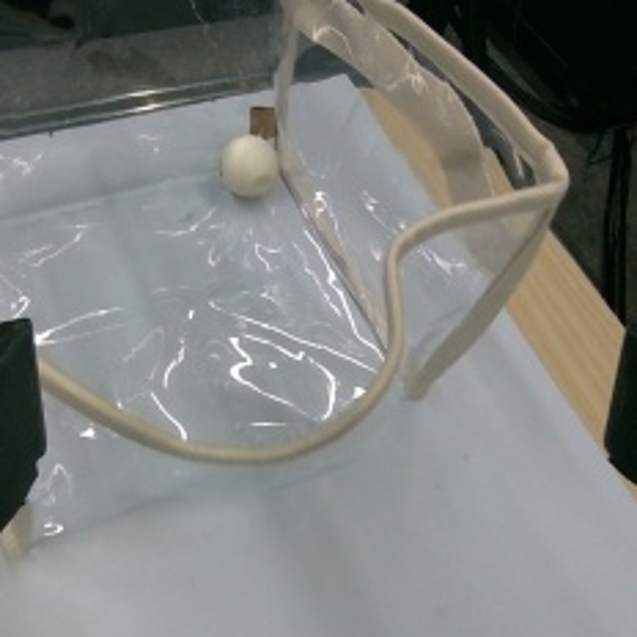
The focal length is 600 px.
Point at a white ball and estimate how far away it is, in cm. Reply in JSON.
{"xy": [248, 152], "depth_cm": 40.9}
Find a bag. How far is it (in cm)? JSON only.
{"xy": [232, 330], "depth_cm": 36.9}
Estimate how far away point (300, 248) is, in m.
0.407
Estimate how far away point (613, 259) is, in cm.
128.7
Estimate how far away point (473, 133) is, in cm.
23.1
